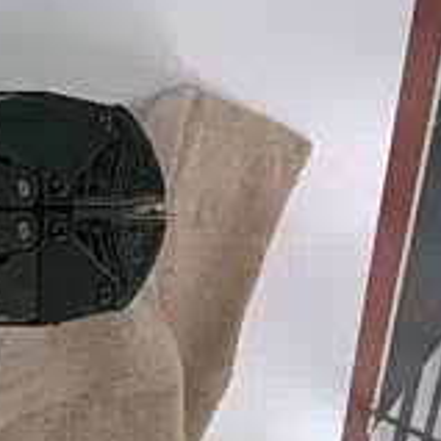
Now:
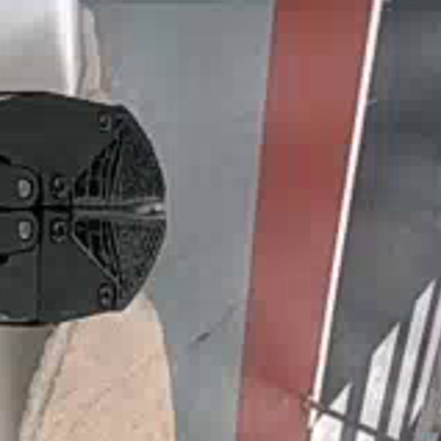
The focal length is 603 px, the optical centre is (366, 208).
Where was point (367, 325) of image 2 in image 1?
[421, 336]
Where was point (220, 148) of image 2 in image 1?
hidden
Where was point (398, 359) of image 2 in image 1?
out of view
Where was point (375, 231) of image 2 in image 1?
[433, 246]
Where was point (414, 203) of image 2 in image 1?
out of view
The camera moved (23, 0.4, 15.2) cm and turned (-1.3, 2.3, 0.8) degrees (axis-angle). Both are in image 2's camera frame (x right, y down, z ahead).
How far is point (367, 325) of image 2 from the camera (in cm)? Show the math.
Same point in image 1: (421, 336)
Lens distortion: small
Without the rotation = (421, 336) rotated by (1.3, -2.3, -0.8) degrees = (398, 321)
Disparity in x = 398 - 367 = 31 px
Pixels from centre = 398 - 366 = 32 px
Depth = (focal length × move right - pixels from centre × move ahead) / disparity = (603 × 23 - 32 × 15.2) / 31 = (13869 - 486.4) / 31 = 13382.6 / 31 = 431.7 cm
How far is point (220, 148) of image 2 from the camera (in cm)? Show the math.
Same point in image 1: hidden, so can't triangulate
Estimated depth ≈ 207.5 cm
